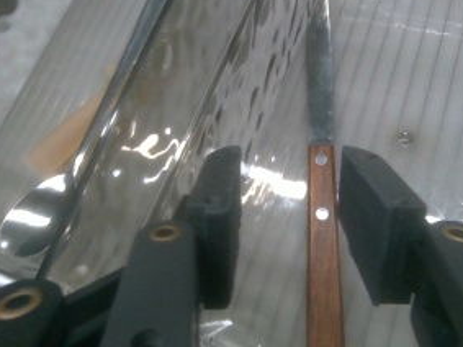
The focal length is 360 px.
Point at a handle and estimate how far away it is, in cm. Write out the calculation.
Pixel: (324, 300)
Edges: (308, 245), (337, 245)
Size in the image = 337 − 308 = 29 px
Physical size ≈ 1.4 cm
Depth = focal length × physical size / size in the image = 360 × 1.4 / 29 = 17.4 cm
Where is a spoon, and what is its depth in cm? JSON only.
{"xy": [35, 221], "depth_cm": 19.9}
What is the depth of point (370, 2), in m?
0.22
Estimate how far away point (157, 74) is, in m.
0.16
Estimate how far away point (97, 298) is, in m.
0.06
